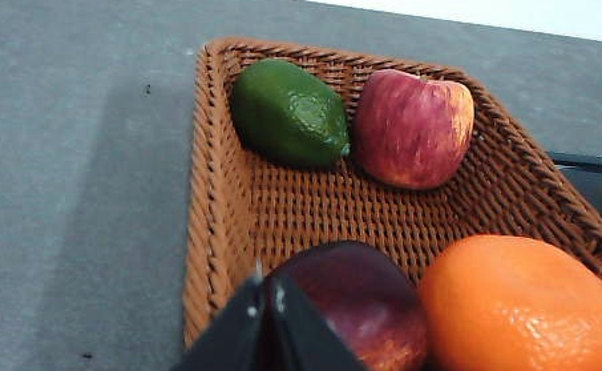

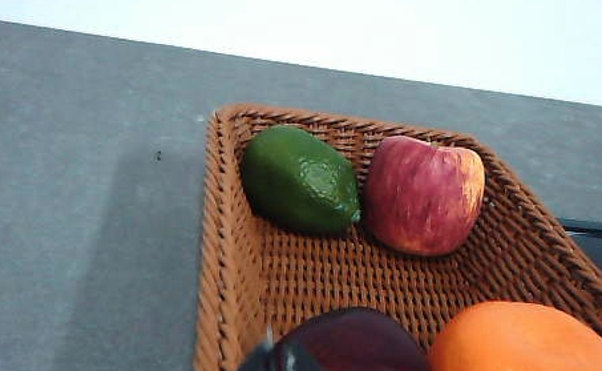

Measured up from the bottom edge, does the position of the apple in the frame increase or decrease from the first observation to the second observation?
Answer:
decrease
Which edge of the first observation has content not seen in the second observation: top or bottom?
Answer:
bottom
